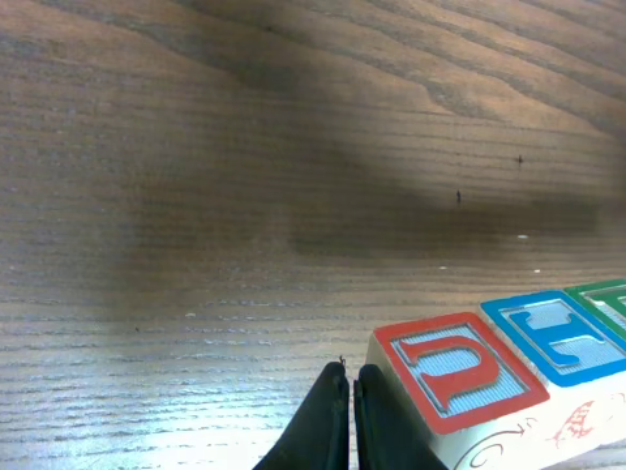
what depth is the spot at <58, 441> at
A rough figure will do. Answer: 14 centimeters
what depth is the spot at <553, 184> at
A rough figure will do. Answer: 19 centimeters
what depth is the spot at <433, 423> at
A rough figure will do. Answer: 8 centimeters
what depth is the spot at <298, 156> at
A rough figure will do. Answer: 16 centimeters
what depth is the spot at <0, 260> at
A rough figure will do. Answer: 14 centimeters
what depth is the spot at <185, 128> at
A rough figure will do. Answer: 15 centimeters
